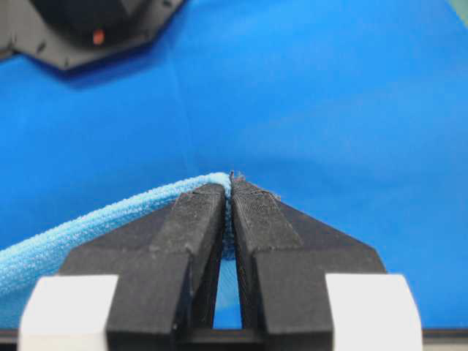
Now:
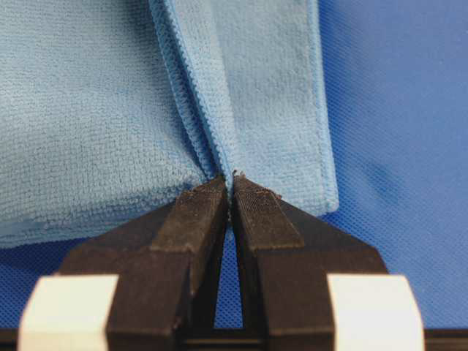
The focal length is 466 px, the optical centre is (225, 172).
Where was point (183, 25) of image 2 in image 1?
out of view
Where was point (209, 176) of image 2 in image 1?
moved
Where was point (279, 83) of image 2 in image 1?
out of view
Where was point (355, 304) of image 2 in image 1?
on the gripper
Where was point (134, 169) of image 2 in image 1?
out of view
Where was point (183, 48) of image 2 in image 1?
out of view
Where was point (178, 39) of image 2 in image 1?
out of view
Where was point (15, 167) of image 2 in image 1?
out of view
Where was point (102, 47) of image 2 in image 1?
out of view
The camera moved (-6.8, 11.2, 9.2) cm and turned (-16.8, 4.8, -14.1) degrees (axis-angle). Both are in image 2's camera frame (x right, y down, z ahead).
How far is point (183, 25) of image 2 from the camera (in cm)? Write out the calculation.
Same point in image 1: out of view, so can't triangulate
Depth ~ 15.6 cm
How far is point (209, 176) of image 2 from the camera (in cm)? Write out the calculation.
Same point in image 1: it moved, so can't triangulate
Depth ~ 14.9 cm
